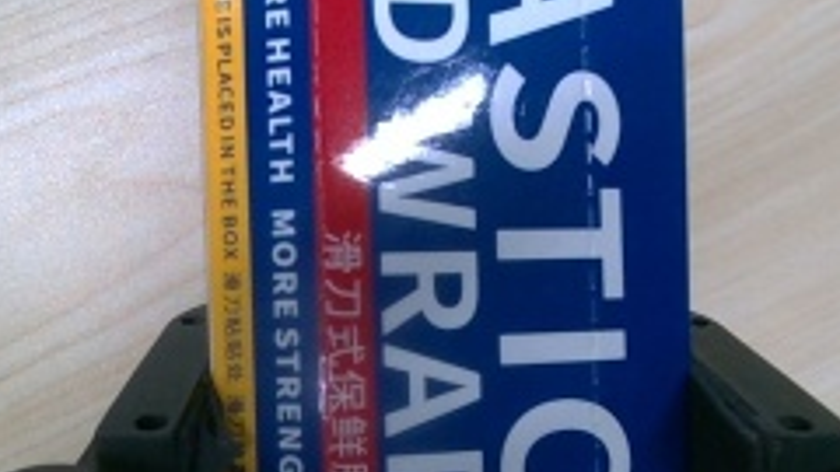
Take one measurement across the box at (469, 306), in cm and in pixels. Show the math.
True size ≈ 5.3 cm
Opposite edges: (212, 311), (684, 302)
Size in the image = √((684 − 212)² + (311 − 302)²) = 472 px
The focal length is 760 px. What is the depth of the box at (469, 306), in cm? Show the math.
Depth = focal length × true size / size in the image = 760 × 5.3 / 472 = 8.5 cm
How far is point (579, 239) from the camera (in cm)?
8.5
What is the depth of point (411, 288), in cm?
8.2
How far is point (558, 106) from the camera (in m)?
0.085
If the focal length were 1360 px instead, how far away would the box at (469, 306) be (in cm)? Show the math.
Depth = focal length × true size / size in the image = 1360 × 5.3 / 472 = 15.3 cm
